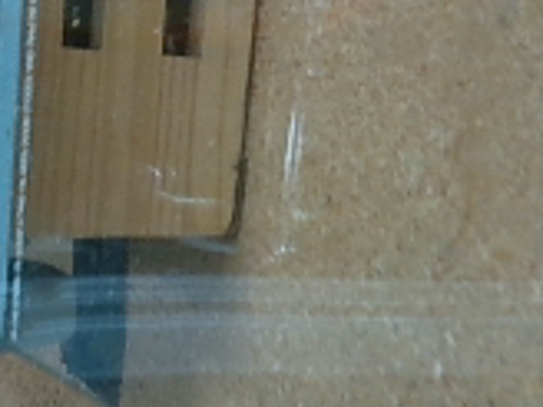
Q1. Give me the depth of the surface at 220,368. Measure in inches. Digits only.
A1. 10.5

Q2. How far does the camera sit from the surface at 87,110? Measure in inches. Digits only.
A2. 9.1

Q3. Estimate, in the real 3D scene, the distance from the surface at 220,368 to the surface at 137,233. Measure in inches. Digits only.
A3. 1.8

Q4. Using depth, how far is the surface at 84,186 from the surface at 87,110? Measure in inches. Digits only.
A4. 0.7

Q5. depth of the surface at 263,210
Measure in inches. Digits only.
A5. 9.6

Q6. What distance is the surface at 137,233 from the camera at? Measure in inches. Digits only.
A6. 9.6

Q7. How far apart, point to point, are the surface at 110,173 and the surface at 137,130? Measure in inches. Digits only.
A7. 0.5

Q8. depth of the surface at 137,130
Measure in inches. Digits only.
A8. 9.3

